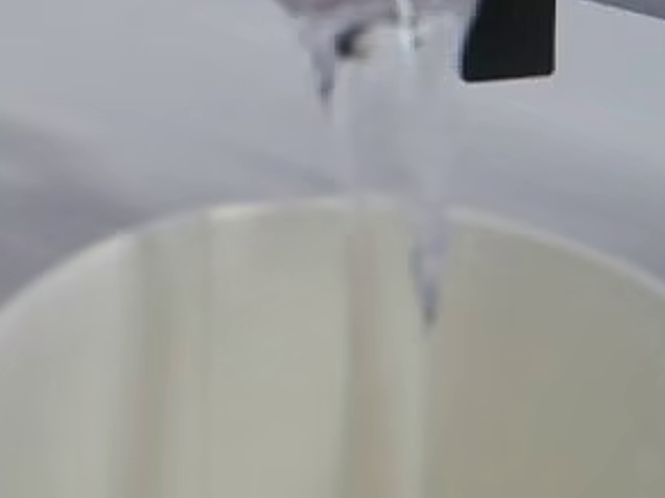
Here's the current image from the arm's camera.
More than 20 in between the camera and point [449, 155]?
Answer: no
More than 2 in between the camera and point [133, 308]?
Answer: yes
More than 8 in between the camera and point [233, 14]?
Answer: yes
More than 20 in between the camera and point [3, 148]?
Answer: no
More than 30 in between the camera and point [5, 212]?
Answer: no
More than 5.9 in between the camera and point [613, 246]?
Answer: yes
